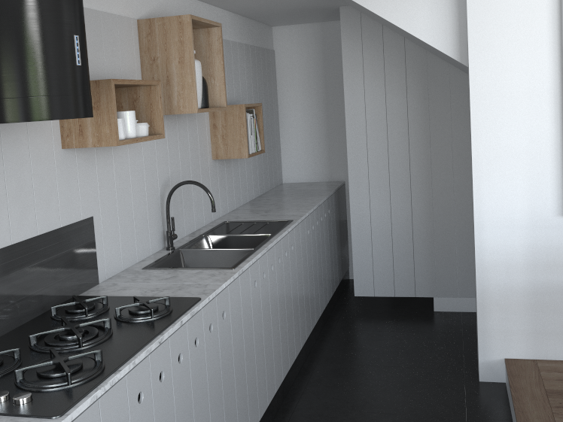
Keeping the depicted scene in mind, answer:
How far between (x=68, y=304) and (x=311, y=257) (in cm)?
220

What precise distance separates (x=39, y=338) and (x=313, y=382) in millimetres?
2037

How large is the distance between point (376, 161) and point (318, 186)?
812mm

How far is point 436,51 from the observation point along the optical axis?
4.04 metres

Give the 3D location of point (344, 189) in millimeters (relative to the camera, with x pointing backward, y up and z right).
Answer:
(-5834, 193, 551)

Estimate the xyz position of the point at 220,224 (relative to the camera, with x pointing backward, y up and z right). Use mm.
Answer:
(-4127, -82, -379)

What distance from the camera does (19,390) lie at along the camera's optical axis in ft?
6.01

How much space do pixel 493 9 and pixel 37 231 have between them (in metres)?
2.50

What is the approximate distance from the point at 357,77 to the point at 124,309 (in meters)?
2.96

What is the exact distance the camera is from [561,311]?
3.62 m

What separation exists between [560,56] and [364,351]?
2.14 meters

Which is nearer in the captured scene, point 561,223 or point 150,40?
point 150,40

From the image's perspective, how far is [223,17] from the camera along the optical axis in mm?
4560

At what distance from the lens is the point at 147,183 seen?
133 inches

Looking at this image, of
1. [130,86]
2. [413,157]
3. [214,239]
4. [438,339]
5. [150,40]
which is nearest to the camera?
[130,86]

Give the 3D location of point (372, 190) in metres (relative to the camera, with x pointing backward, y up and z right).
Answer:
(-4.97, 0.15, 0.68)

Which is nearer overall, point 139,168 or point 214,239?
point 139,168

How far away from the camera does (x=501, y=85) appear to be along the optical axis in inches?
137

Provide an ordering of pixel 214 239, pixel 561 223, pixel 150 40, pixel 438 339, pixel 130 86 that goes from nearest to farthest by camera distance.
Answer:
pixel 130 86 < pixel 150 40 < pixel 561 223 < pixel 214 239 < pixel 438 339

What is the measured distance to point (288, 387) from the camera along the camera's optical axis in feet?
12.5

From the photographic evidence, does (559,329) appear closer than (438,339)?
Yes

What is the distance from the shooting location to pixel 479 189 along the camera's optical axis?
3.61m

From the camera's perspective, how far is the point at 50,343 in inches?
84.6
